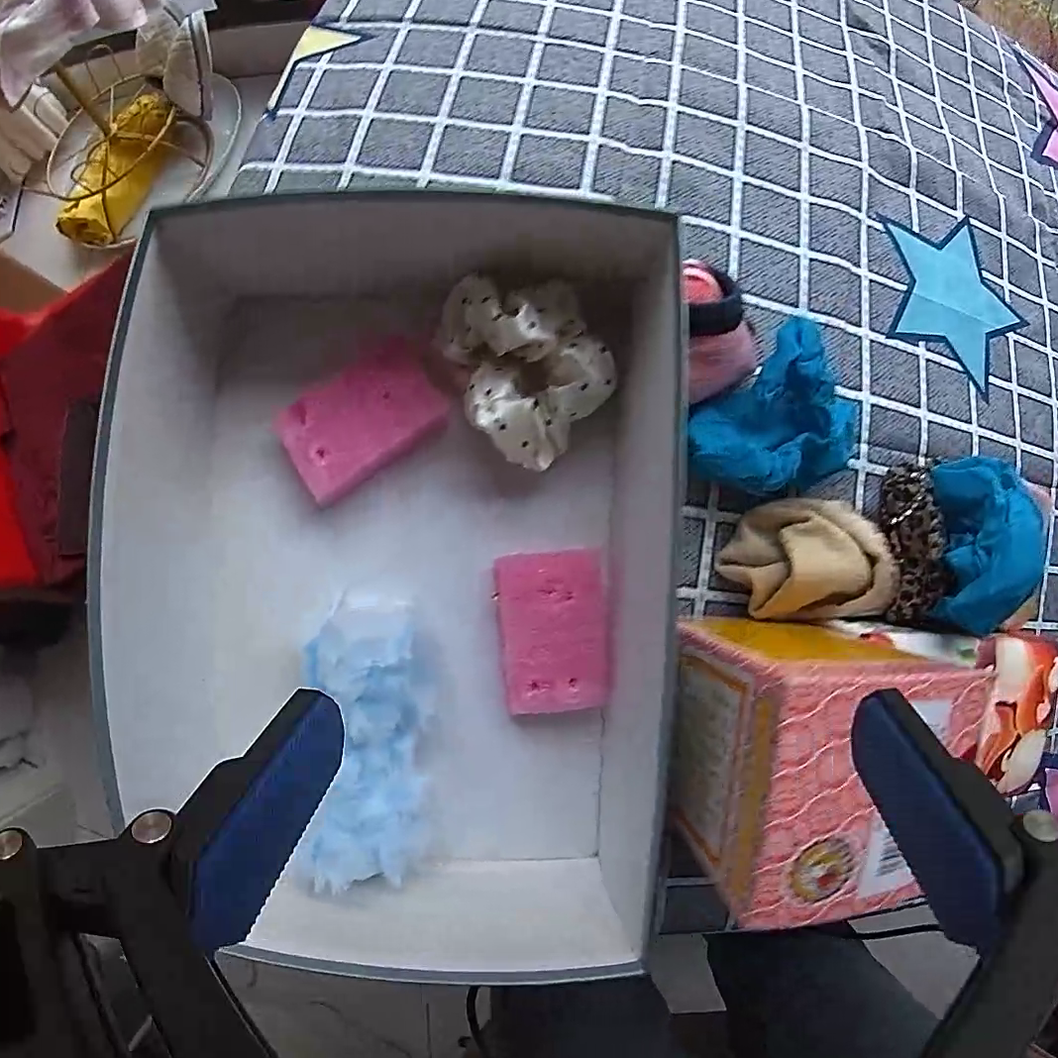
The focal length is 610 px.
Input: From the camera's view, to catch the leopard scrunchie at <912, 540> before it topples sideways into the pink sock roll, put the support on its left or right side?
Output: left
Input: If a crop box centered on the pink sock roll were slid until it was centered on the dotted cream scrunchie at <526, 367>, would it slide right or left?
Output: left
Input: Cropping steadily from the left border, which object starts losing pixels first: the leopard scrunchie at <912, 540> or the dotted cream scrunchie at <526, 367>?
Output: the dotted cream scrunchie
